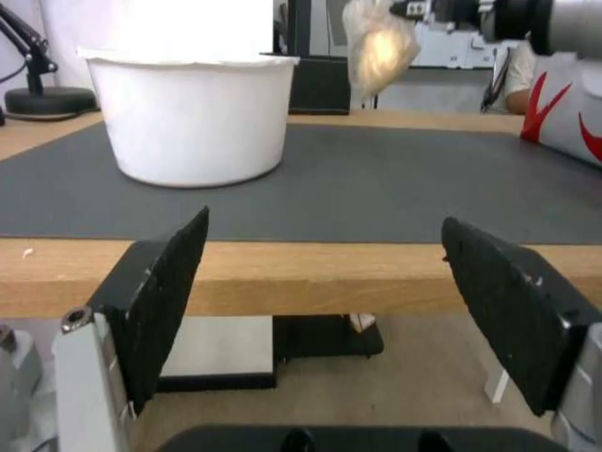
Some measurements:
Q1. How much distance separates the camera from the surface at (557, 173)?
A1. 0.408 meters

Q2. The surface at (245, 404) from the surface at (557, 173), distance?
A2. 0.988 meters

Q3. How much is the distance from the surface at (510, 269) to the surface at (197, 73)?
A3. 0.251 meters

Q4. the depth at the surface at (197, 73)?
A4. 0.260 meters

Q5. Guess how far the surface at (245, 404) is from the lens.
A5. 1.055 meters

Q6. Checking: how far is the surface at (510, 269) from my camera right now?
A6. 0.087 meters

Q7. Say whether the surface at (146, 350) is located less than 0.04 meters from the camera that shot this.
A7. No

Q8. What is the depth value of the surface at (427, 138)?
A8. 0.540 meters

